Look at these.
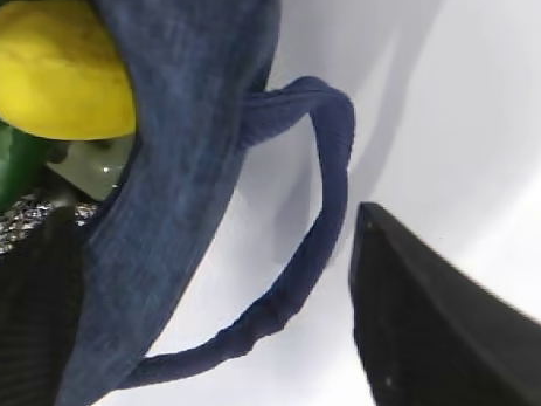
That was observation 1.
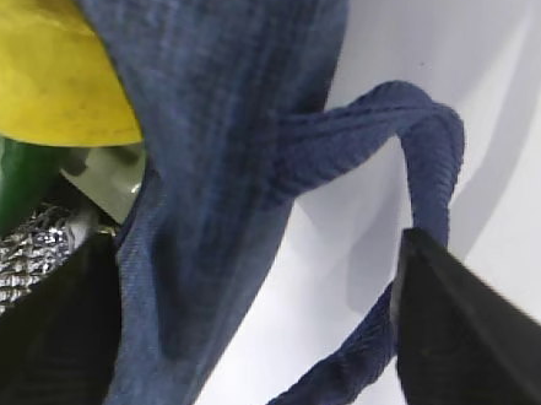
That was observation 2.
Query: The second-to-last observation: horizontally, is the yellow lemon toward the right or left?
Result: left
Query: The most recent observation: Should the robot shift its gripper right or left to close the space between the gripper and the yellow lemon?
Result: left
